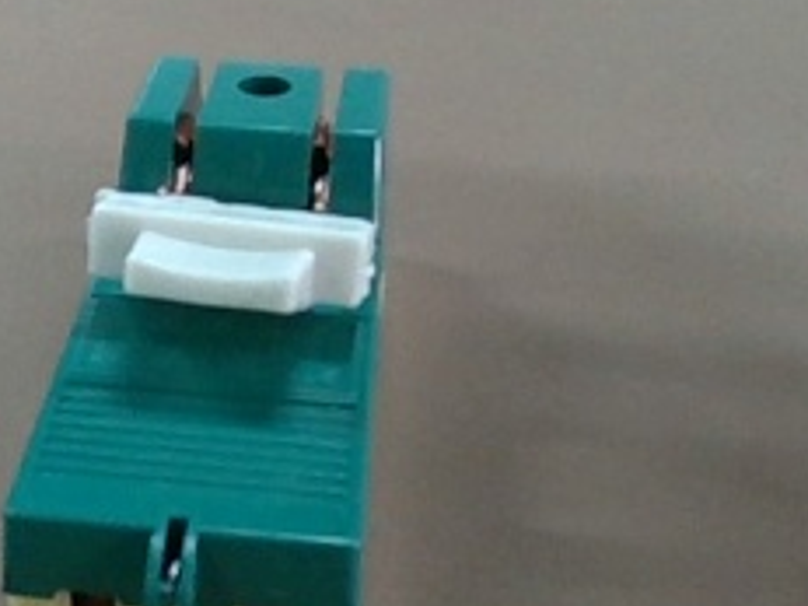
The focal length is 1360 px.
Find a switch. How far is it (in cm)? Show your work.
Pixel: (194, 429)
Edges: (59, 368), (373, 390)
Span in pixels = sqrt((373 - 59)**2 + (390 - 368)**2) = 315 px
True span ~ 4.3 cm
Distance from the camera = focal length * true span / span in pixels = 1360 * 4.3 / 315 = 18.6 cm
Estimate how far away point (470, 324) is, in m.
0.25
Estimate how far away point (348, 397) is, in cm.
18.0
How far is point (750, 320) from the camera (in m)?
0.25
